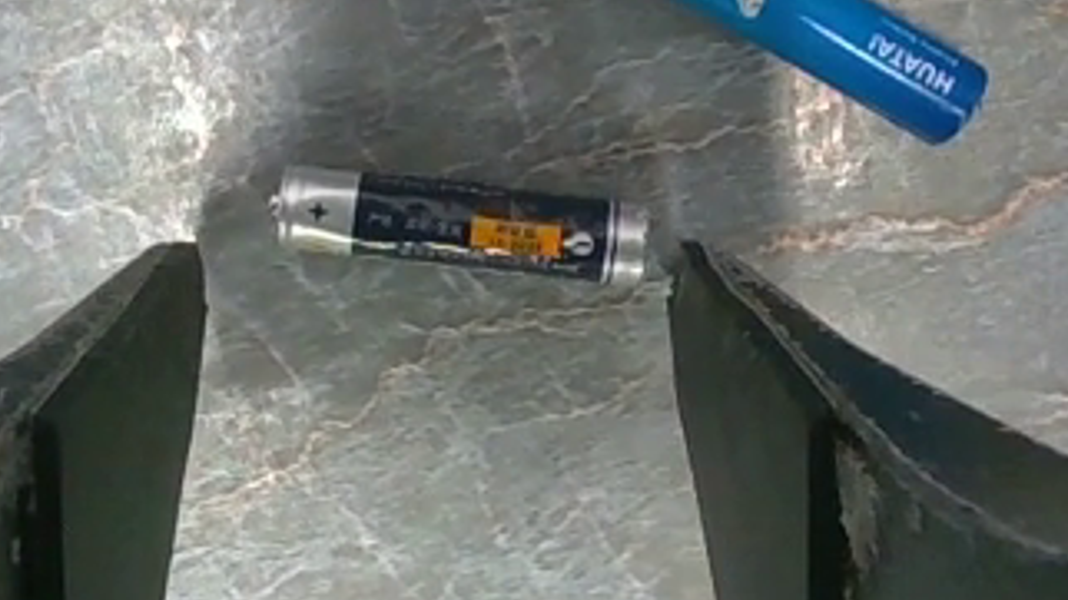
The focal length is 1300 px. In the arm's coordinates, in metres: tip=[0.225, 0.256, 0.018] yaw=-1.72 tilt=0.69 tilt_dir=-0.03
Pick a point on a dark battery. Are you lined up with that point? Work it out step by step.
Dark battery: pixel (459, 227)
Spot straight below the gripper: (432, 281)
Offset right in the picture ≈ 0.003 m
Offset up in the picture ≈ 0.007 m
Picture right, in the arm's axes = (cos(yaw), sin(yaw)) = (cos(-1.72), sin(-1.72)) = (-0.149, -0.989)
Picture up, in the arm's axes = (-sin(yaw), cos(yaw)) = (0.989, -0.149)
Move = offset right × picture right + offset up × picture up = 0.003 × (-0.149, -0.989) + 0.007 × (0.989, -0.149) = (0.006, -0.004) m
Goal = tip + move = (0.225, 0.256) + (0.006, -0.004) = (0.231, 0.252) m
Length of the move = √(0.006² + (-0.004)²) = 0.007 m
Lined up (within 0.02 m)? 0.007 < 0.02, so yes
